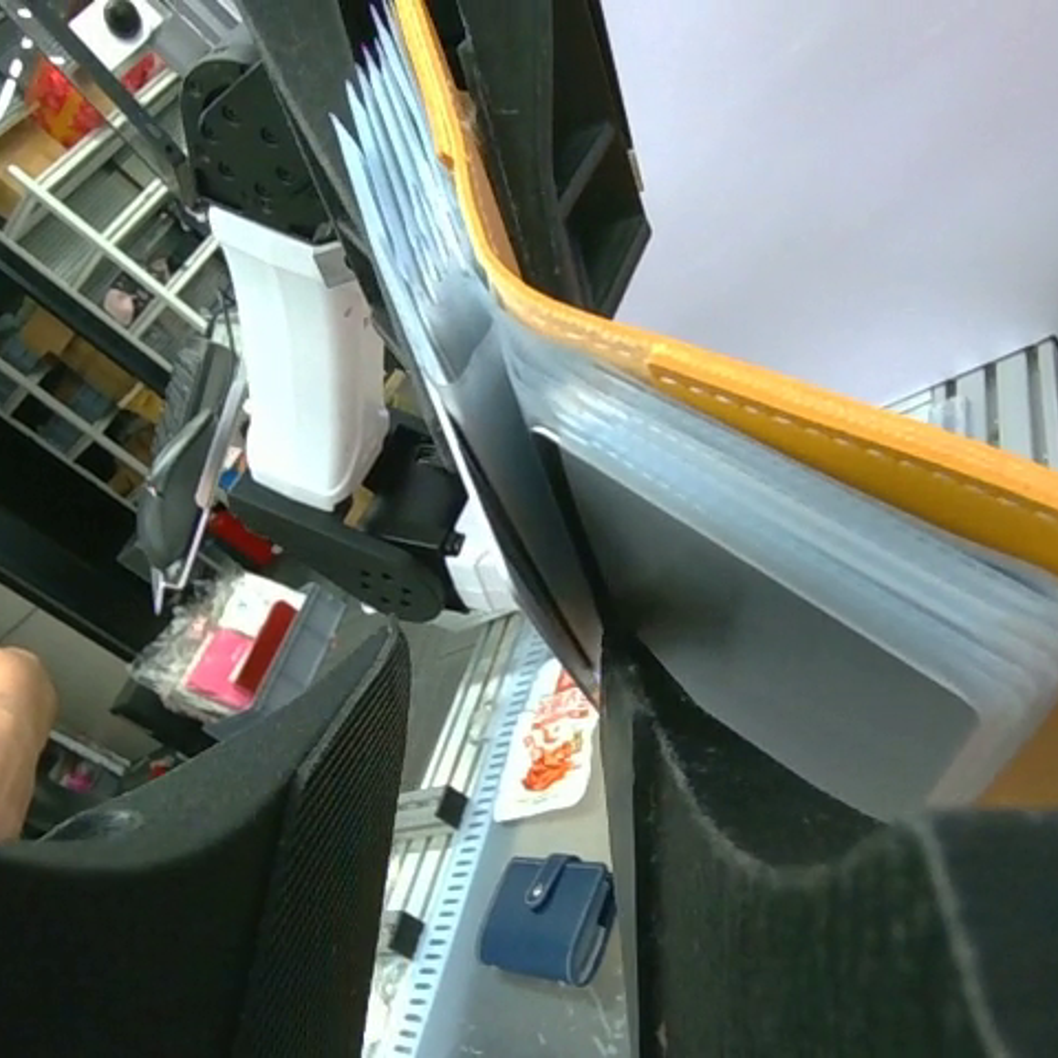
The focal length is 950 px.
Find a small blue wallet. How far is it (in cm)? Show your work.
Position in the image: (556, 909)
Opposite edges: (535, 975), (565, 855)
Apparent size = √((565 - 535)² + (975 - 855)²) = 124 px
True size ≈ 7.6 cm
Depth = focal length × true size / apparent size = 950 × 7.6 / 124 = 58.2 cm
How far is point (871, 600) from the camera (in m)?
0.09
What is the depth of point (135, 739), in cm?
434.0
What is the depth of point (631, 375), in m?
0.10
